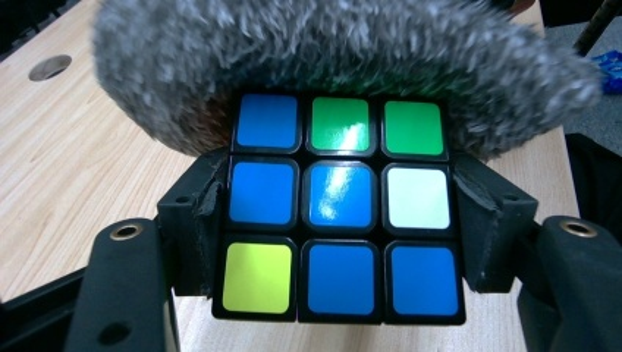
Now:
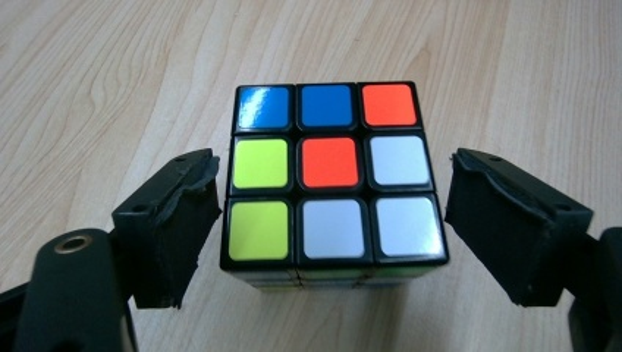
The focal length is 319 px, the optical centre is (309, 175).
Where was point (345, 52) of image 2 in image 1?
hidden
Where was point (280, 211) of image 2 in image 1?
moved
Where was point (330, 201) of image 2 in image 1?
moved
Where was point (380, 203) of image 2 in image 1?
moved
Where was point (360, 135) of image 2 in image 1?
moved
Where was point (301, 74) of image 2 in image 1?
hidden
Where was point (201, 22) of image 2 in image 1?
hidden
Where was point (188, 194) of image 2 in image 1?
on the gripper
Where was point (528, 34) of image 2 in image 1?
hidden
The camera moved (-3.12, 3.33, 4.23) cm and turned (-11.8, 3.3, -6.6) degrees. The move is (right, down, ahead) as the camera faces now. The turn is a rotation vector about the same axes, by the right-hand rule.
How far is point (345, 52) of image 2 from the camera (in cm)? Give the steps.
Match in image 1: hidden, so can't triangulate
Depth by eye ≈ 17.6 cm
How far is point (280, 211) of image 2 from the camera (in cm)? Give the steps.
Match in image 1: it moved, so can't triangulate
Depth by eye ≈ 7.8 cm
